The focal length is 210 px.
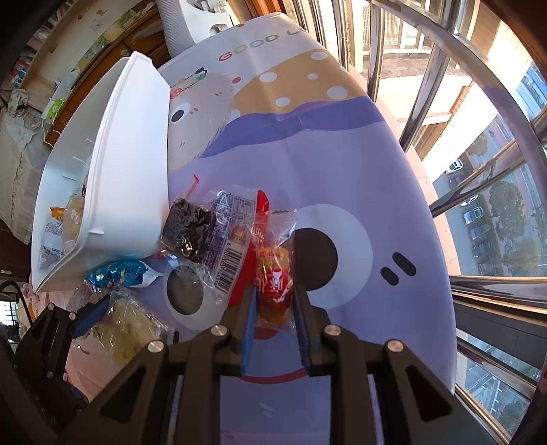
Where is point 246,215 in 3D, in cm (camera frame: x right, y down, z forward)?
(-1.9, -1.4, 14.2)

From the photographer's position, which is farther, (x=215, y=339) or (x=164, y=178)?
(x=164, y=178)

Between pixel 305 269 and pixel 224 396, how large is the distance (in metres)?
0.130

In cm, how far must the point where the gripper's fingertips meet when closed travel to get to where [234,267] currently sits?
3.6

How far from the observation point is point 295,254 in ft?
0.443

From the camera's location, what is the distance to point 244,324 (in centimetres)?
8.4

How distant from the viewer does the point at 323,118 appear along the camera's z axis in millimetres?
142

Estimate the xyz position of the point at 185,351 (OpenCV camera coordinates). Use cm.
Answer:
(-3.5, 4.6, 6.9)

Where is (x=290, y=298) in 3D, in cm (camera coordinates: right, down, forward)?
(0.9, 3.6, 11.7)

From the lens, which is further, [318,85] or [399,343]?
[318,85]

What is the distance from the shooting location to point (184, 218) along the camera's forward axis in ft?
0.465

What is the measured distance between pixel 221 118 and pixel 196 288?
152mm

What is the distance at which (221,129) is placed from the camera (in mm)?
167

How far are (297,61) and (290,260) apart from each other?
196mm

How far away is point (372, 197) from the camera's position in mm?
126

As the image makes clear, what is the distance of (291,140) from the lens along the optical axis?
14.7 centimetres

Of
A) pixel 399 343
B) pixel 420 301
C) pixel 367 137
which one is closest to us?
pixel 399 343

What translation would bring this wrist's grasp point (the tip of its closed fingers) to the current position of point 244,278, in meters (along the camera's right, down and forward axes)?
(-0.021, -0.007, 0.012)

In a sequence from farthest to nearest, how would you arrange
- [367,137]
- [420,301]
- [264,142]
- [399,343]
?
[264,142]
[367,137]
[420,301]
[399,343]

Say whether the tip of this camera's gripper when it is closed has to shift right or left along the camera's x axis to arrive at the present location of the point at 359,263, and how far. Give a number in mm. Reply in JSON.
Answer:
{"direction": "right", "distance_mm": 52}

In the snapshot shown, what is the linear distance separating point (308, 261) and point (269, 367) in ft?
0.271

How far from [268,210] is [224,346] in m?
0.086

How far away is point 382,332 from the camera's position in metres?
0.112

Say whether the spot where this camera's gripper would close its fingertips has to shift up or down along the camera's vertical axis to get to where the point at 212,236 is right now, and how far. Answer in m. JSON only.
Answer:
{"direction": "up", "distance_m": 0.036}

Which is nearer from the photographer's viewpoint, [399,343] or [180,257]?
[399,343]

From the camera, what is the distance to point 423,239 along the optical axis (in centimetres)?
11.2

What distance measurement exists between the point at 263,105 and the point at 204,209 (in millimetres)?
106
